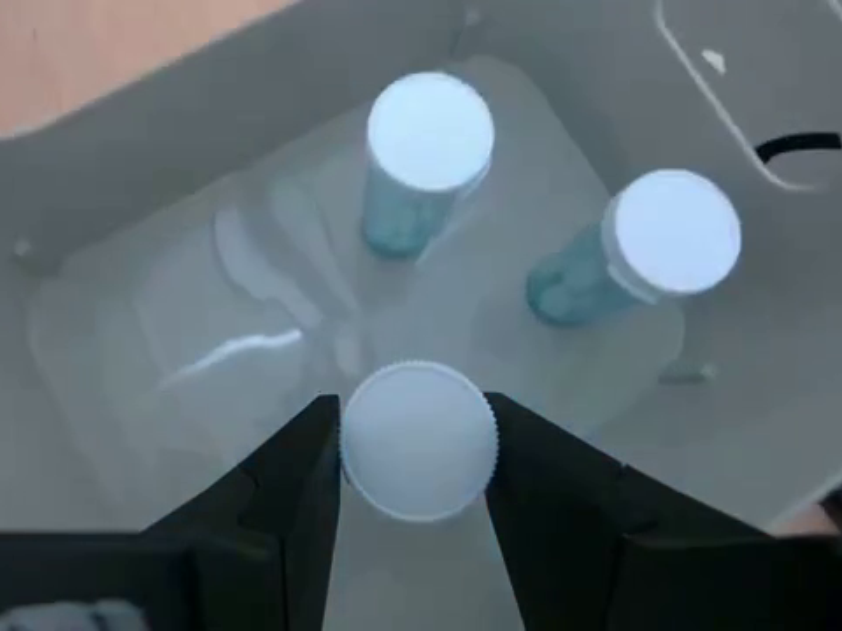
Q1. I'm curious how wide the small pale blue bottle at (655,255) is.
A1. roughly 2.3 centimetres

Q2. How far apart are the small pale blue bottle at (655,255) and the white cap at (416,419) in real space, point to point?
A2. roughly 6.1 centimetres

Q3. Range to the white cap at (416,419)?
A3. roughly 10.0 centimetres

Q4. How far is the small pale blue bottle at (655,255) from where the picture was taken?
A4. roughly 11.5 centimetres

